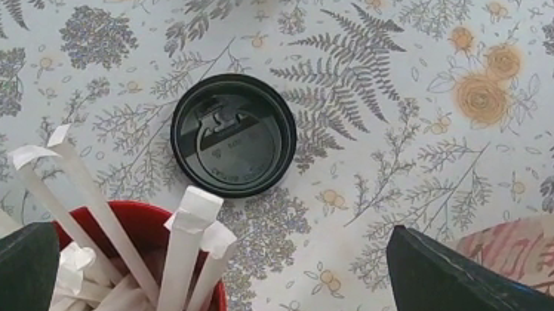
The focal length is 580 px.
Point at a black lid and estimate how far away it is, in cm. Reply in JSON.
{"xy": [231, 123], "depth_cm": 43.6}
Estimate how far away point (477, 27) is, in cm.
49.1
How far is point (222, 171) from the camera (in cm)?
42.6
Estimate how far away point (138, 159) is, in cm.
44.4
